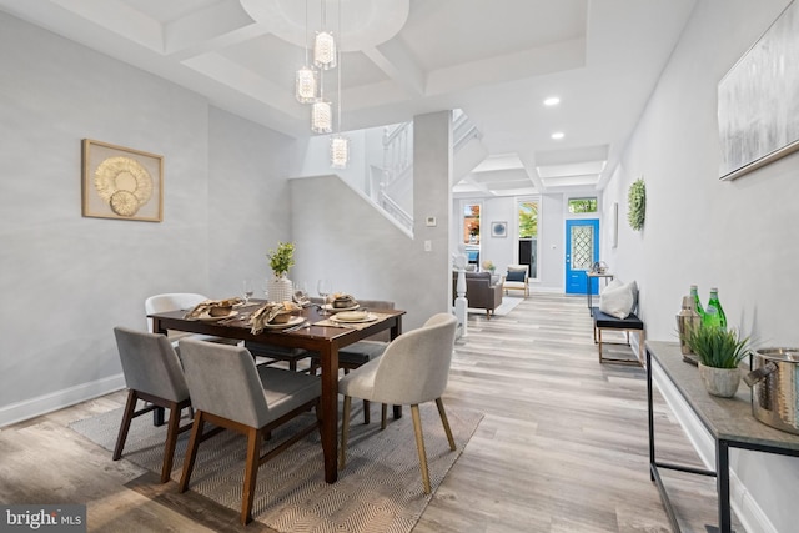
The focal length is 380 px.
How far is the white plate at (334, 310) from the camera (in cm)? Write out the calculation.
Endpoints: (324, 309), (360, 308)
Physical size ≈ 24.4 cm
Size in pixels = √((360 − 324)² + (309 − 308)²) = 36 px
Depth = focal length × physical size ÷ size in pixels = 380 × 24.4 ÷ 36 = 257.6 cm
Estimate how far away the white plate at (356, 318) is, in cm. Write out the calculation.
Endpoints: (329, 318), (378, 316)
Physical size ≈ 28.9 cm
Size in pixels = √((378 − 329)² + (318 − 316)²) = 49 px
Depth = focal length × physical size ÷ size in pixels = 380 × 28.9 ÷ 49 = 224.1 cm
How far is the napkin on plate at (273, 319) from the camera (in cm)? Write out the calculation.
Endpoints: (250, 321), (301, 308)
Physical size ≈ 28.7 cm
Size in pixels = √((301 − 250)² + (321 − 308)²) = 53 px
Depth = focal length × physical size ÷ size in pixels = 380 × 28.7 ÷ 53 = 205.8 cm
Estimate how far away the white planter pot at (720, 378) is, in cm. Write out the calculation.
Endpoints: (700, 376), (742, 376)
Physical size ≈ 13.8 cm
Size in pixels = 742 − 700 = 42 px
Depth = focal length × physical size ÷ size in pixels = 380 × 13.8 ÷ 42 = 124.9 cm
